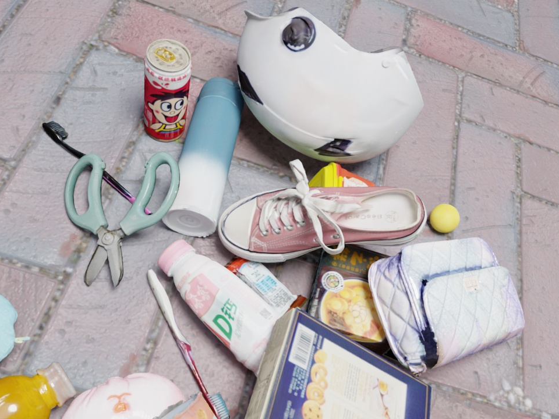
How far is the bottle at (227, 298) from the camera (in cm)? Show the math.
Edges: (164, 250), (267, 344)
Actual size ≈ 15.2 cm
Apparent size = √((267 − 164)² + (344 − 250)²) = 139 px
Focal length ≈ 530 px
Depth = focal length × actual size ÷ apparent size = 530 × 15.2 ÷ 139 = 58.0 cm
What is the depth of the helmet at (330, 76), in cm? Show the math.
Edges: (238, 84), (418, 84)
Actual size ≈ 23.3 cm
Apparent size = 418 − 238 = 180 px
Depth = focal length × actual size ÷ apparent size = 530 × 23.3 ÷ 180 = 68.6 cm
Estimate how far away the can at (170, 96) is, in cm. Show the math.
Edges: (168, 38), (166, 141)
Actual size ≈ 12.7 cm
Apparent size = √((168 − 166)² + (141 − 38)²) = 103 px
Depth = focal length × actual size ÷ apparent size = 530 × 12.7 ÷ 103 = 65.3 cm
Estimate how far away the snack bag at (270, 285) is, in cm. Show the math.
Edges: (234, 258), (299, 307)
Actual size ≈ 9.6 cm
Apparent size = √((299 − 234)² + (307 − 258)²) = 81 px
Depth = focal length × actual size ÷ apparent size = 530 × 9.6 ÷ 81 = 62.8 cm
